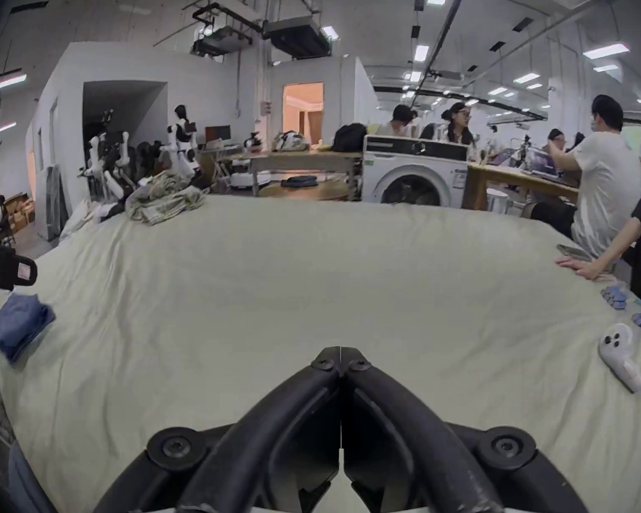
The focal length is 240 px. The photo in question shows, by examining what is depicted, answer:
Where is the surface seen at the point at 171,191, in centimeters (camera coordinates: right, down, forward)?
(-66.7, -27.6, 90.4)

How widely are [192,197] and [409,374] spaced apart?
37.57 inches

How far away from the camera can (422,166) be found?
1134mm

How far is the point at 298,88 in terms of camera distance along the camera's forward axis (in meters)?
5.419

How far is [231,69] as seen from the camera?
4686mm

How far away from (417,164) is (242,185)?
321.8 cm

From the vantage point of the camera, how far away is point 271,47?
4705mm

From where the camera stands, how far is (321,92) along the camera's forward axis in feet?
17.611

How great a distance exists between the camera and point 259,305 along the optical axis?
36.5 centimetres

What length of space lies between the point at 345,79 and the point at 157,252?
6.291m

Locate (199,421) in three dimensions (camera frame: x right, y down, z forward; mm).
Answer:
(-129, 171, 191)

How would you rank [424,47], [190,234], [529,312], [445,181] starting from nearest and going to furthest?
[529,312] → [190,234] → [445,181] → [424,47]

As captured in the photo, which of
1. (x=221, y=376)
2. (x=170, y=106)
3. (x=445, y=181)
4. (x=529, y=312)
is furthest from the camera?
(x=170, y=106)

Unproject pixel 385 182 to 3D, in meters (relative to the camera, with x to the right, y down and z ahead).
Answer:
(0.358, -0.412, 1.243)

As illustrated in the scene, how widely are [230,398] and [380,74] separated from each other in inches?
345.92

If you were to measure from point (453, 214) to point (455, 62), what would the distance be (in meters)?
8.536

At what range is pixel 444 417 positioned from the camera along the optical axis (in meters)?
0.187

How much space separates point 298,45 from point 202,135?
2.991 metres

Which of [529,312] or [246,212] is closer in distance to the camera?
[529,312]

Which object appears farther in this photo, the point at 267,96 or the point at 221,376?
the point at 267,96

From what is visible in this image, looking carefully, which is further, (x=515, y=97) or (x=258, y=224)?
(x=515, y=97)

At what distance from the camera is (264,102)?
5.335 metres

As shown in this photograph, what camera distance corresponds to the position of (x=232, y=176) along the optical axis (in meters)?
3.749
